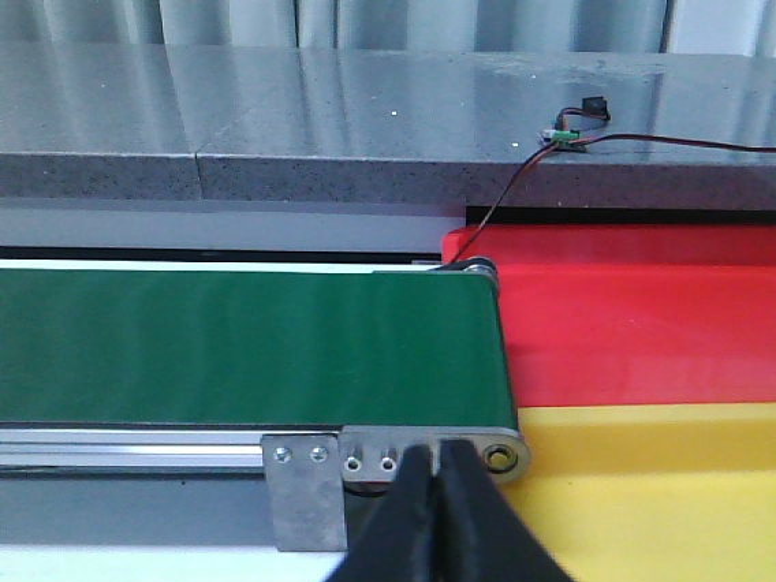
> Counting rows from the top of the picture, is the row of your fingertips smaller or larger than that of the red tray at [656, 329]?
The row number is larger for the fingertips.
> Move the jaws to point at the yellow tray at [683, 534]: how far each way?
Lining the jaws up with the yellow tray at [683, 534] requires a translation of 4.5 in to the right and 5.6 in down.
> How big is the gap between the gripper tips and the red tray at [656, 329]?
The straight-line distance between the gripper tips and the red tray at [656, 329] is 16.3 in.
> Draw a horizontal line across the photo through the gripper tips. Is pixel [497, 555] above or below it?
Pixel [497, 555] appears below the gripper tips in the photo.
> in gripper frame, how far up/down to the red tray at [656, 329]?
The up/down move of the end effector in its own frame that lines it up with the red tray at [656, 329] is 4.6 in down.
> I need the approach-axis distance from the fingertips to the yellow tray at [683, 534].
The yellow tray at [683, 534] lies ahead of the gripper tips, along the gripper axis, by 6.7 in.
